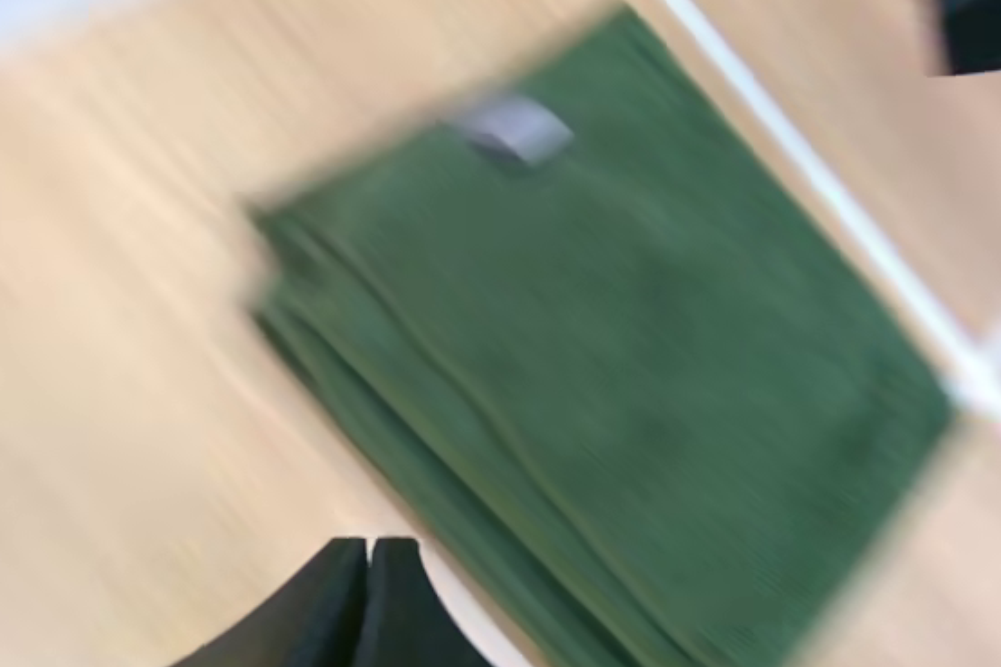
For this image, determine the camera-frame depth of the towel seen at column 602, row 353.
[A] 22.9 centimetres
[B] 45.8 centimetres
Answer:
A
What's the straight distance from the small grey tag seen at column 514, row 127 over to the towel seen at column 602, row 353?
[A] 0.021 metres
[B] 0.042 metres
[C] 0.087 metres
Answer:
C
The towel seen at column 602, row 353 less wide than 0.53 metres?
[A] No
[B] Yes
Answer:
B
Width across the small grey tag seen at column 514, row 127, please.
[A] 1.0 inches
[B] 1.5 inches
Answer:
B
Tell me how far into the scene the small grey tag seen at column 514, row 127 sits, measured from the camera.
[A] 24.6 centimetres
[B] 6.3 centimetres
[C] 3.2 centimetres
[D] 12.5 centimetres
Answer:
A
